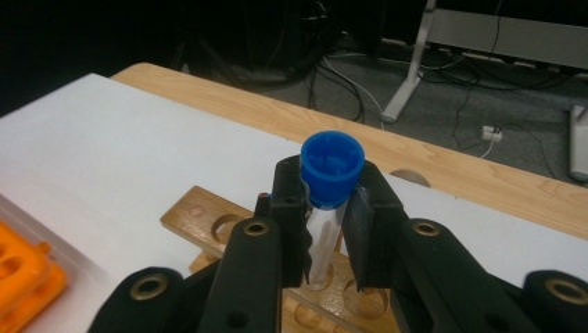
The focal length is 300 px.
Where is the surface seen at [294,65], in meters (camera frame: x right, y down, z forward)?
(0.009, -0.542, 1.613)

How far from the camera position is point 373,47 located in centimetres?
154.6

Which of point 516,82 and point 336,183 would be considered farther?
point 516,82

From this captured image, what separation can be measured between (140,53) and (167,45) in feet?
0.515

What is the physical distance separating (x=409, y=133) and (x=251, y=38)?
870 millimetres

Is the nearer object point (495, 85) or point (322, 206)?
point (322, 206)

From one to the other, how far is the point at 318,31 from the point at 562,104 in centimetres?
130.0

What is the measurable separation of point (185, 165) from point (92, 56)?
109.3 cm

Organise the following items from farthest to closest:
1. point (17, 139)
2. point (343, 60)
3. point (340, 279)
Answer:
point (343, 60), point (17, 139), point (340, 279)

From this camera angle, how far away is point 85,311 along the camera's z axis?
0.241m

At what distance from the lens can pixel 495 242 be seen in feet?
0.892

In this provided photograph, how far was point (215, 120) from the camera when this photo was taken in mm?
418

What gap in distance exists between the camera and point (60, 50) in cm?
103.1

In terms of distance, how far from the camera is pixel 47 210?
0.315 m

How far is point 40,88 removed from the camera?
1.004m

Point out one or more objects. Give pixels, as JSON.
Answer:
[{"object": "tube", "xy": [326, 222]}]

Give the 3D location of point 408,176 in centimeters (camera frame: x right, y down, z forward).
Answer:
(13.7, 1.2, 35.6)

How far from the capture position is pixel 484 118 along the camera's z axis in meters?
1.408
